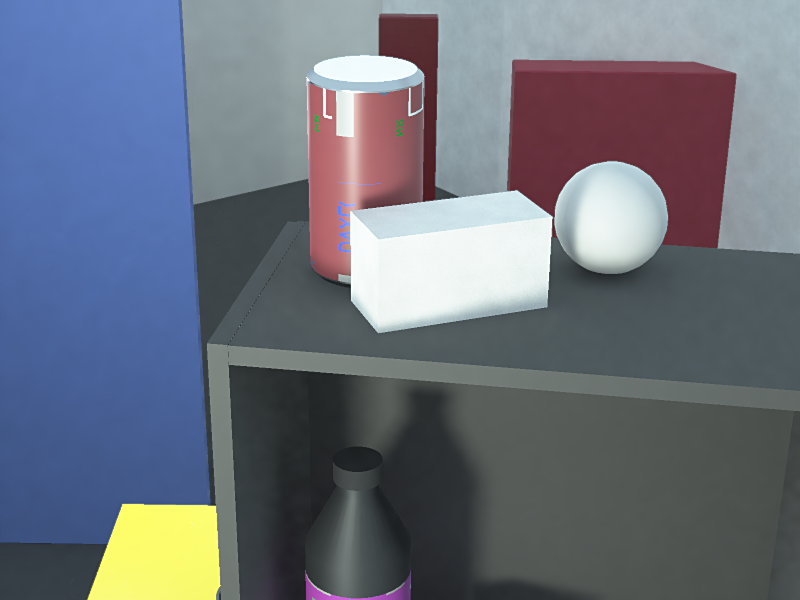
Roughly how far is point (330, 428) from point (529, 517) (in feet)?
0.49

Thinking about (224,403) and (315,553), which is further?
(315,553)

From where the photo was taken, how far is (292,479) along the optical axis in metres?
0.91

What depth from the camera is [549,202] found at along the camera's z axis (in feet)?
13.64

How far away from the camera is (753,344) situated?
2.391ft

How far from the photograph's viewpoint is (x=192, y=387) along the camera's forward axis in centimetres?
291.9

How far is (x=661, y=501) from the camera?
92.8cm

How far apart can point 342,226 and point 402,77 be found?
9.0cm

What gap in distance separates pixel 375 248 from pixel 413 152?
75mm

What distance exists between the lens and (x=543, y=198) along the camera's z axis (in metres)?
4.15

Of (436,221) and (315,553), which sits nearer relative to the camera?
(436,221)

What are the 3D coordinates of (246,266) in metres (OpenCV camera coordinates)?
(-0.511, -0.112, 4.571)

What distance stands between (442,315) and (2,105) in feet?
6.95

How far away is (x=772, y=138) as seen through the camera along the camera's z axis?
3937 millimetres

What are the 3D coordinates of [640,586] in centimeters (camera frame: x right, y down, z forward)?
(16.8, 20.0, 95.8)

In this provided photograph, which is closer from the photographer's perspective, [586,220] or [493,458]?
[586,220]

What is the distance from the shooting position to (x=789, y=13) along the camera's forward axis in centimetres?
378.6
